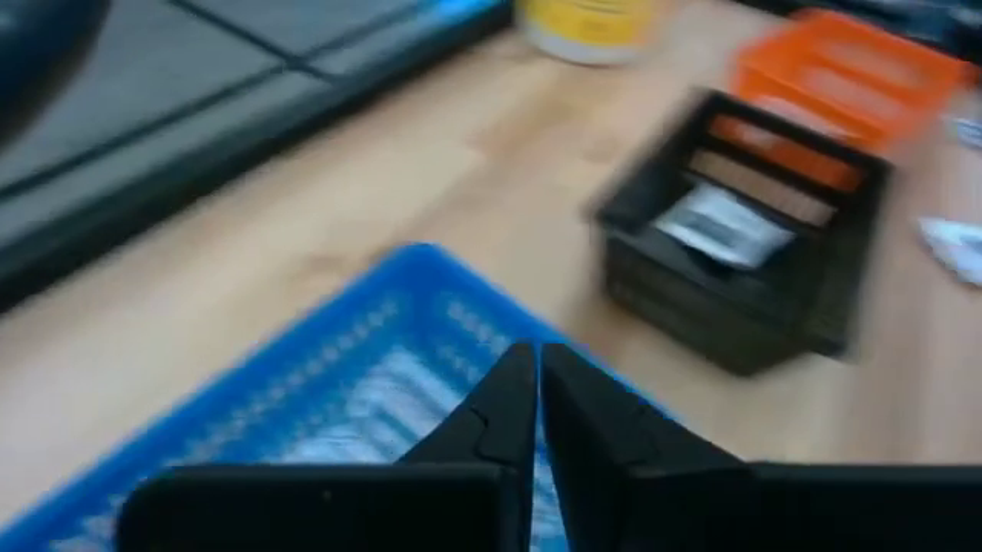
Question: What lateral offset do the fingertips have to make up to be aligned with the black basket at x=743, y=238? A rough figure will do. Tell me briefly.
Answer: Maybe 131 millimeters to the right.

Question: how far ahead of the gripper tips is the black basket at x=743, y=238 along its axis
A rough figure will do. Tell me briefly.
Answer: About 177 millimeters along the axis.

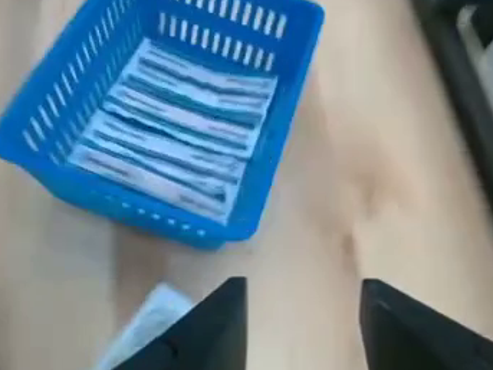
Question: What lateral offset do the fingertips have to make up to be aligned with the blue basket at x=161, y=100? A rough figure will do. Tell me briefly.
Answer: Maybe 71 millimeters to the left.

Question: how far ahead of the gripper tips is the blue basket along its axis
A rough figure will do. Tell me briefly.
Answer: About 189 millimeters along the axis.

